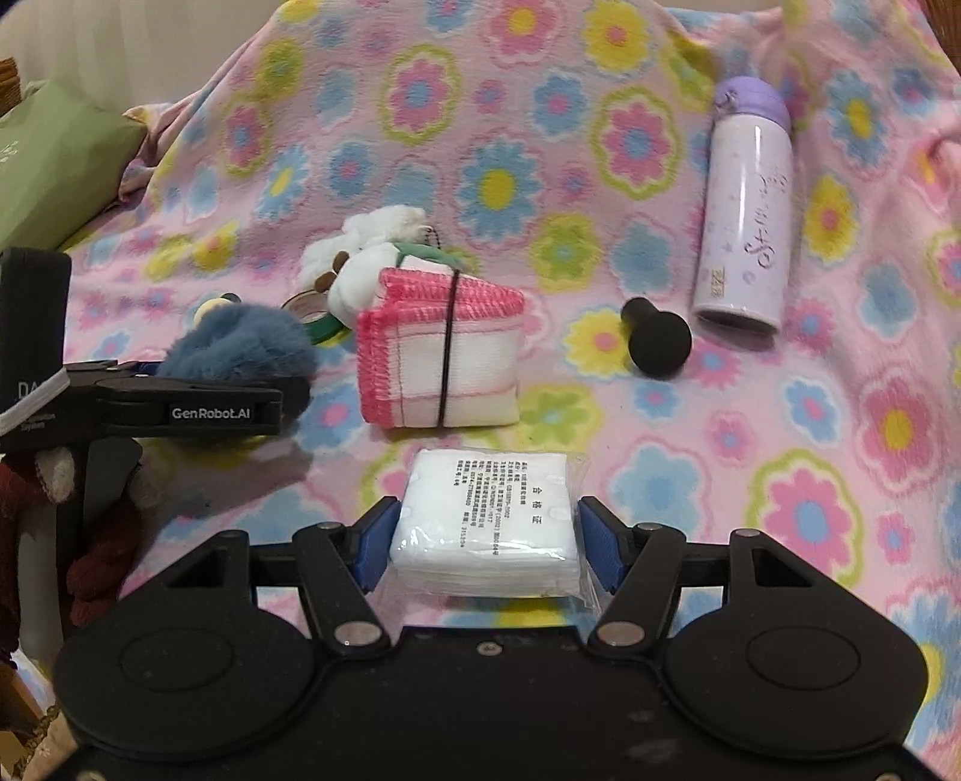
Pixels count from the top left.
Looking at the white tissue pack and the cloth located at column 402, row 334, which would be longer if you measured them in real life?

The cloth

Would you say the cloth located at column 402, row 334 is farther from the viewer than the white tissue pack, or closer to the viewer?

Farther

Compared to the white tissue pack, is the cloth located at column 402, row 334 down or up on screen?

Up

